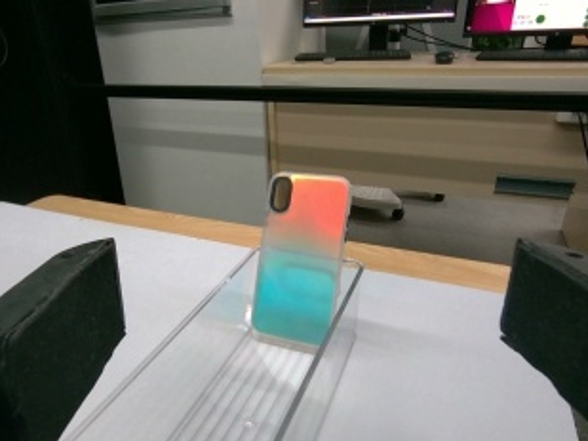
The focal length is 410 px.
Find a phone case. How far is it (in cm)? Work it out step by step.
Location: (301, 257)
Opposite edges: (289, 339), (313, 175)
Apparent size = √((313 − 289)² + (339 − 175)²) = 166 px
Actual size ≈ 14.2 cm
Depth = focal length × actual size ÷ apparent size = 410 × 14.2 ÷ 166 = 35.1 cm
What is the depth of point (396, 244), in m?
1.776
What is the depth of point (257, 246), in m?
0.571
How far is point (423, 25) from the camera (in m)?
1.771
